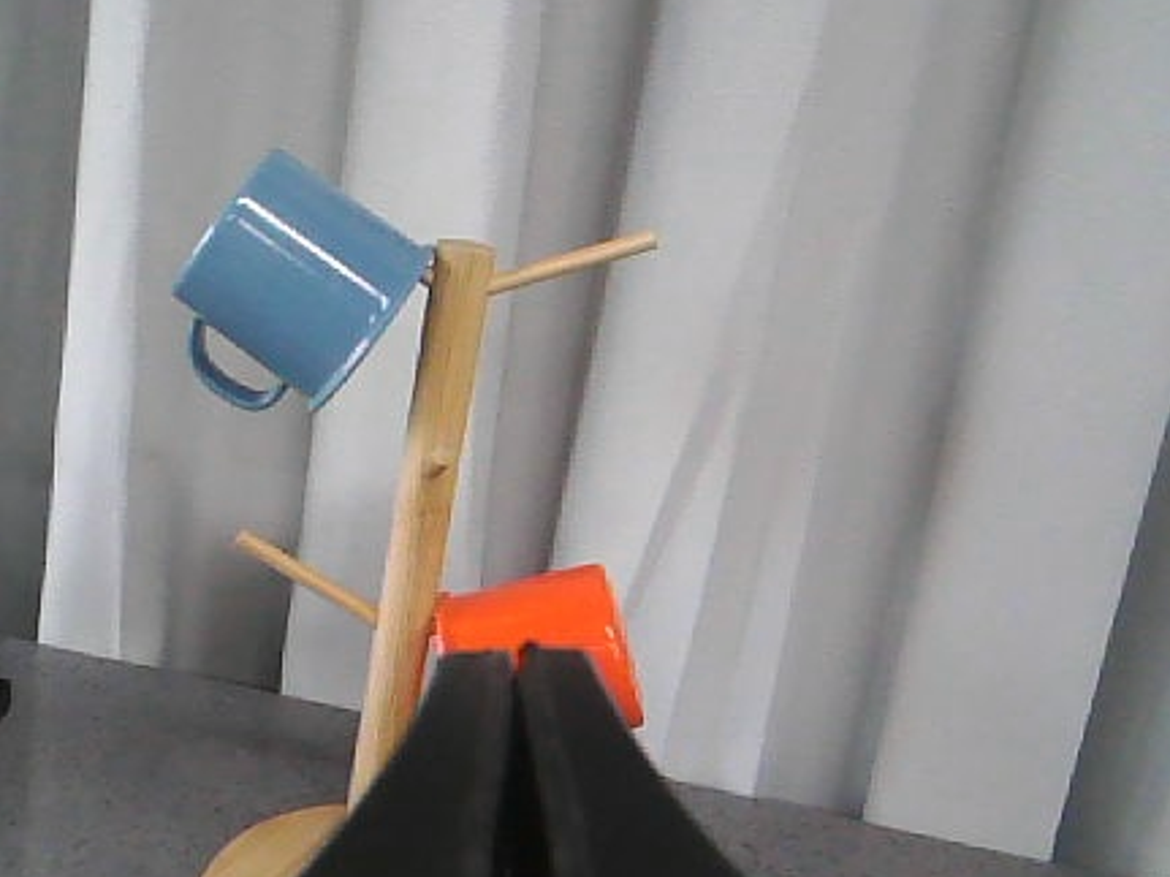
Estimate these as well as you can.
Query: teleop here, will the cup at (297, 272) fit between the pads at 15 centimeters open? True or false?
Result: True
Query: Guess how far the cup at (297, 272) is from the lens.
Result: Roughly 44.5 centimeters
